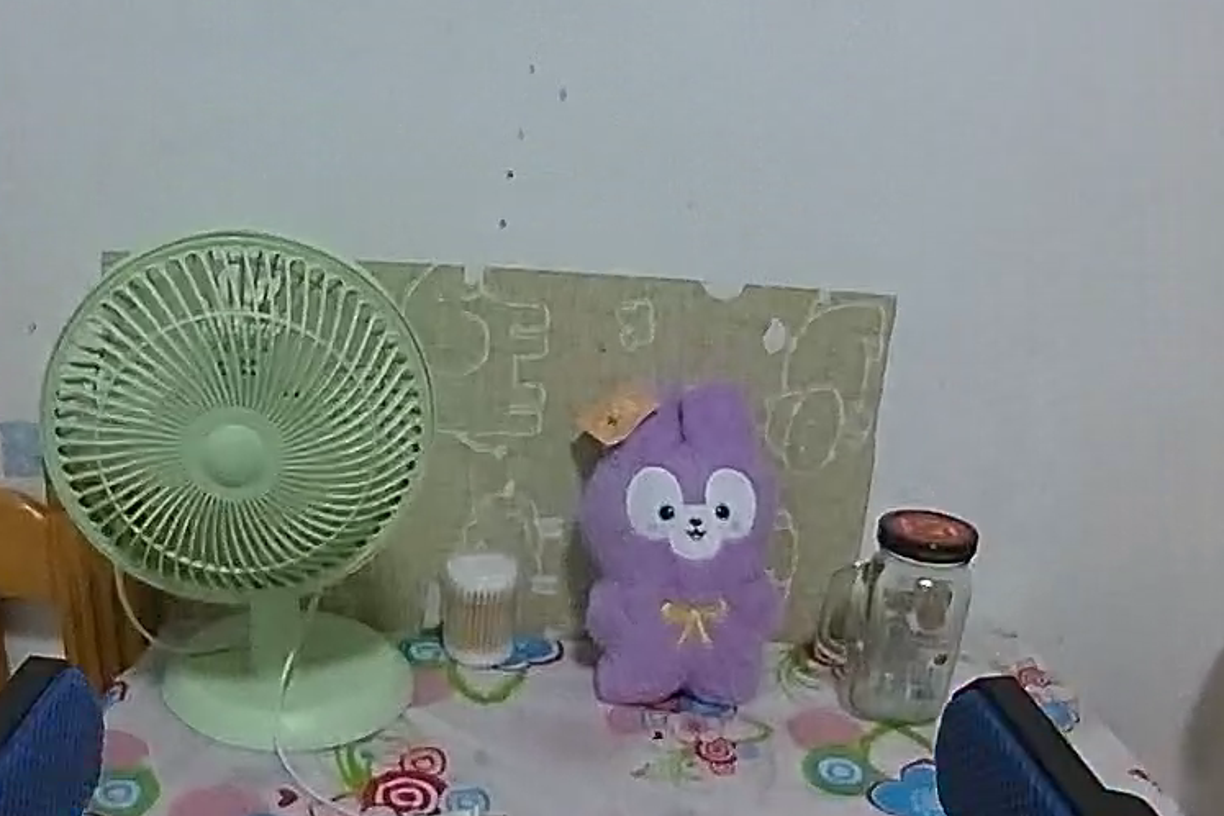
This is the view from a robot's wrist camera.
Longest visible extent of the purple plush toy near (x=680, y=503)?

9 inches

In the real world, how wide is the purple plush toy near (x=680, y=503)?

5 inches

How far apart, point to point, are the purple plush toy near (x=680, y=503) and the green desk fan near (x=235, y=407)?

13 inches

Which lies at the greater depth: the green desk fan near (x=235, y=407) or the purple plush toy near (x=680, y=503)?

The purple plush toy

